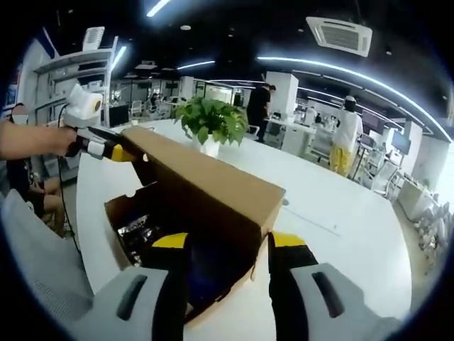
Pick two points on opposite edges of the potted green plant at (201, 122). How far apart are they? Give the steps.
Physical size ≈ 34.0 cm
Opposite edges: (175, 111), (242, 139)
Apparent size = √((242 - 175)² + (139 - 111)²) = 73 px
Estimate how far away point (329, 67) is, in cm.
281.9
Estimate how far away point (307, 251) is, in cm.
6.8
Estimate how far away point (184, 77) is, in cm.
561.9
